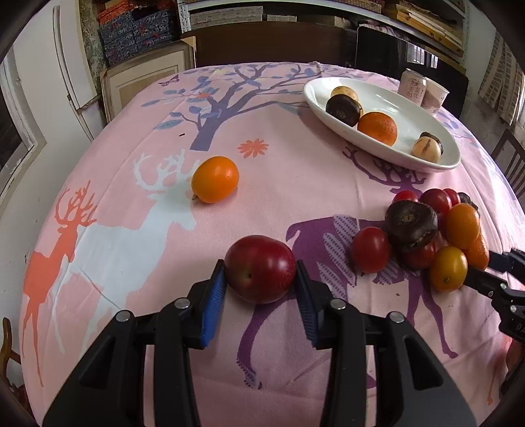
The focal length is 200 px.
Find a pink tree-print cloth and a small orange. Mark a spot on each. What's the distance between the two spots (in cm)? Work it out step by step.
Pink tree-print cloth: pixel (126, 237), depth ≈ 14.5 cm
Small orange: pixel (216, 178), depth ≈ 15.1 cm
Offset across the image ≈ 9.3 cm
Depth offset = 15.1 - 14.5 = 0.6 cm
Distance = √(offset across the image² + depth offset²) = √(9.3² + 0.6²) = 9.3 cm
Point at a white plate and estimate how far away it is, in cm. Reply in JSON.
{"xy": [412, 120], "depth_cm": 25.4}
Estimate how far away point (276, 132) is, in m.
0.224
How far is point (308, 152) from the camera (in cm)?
20.1
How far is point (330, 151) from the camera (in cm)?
20.2
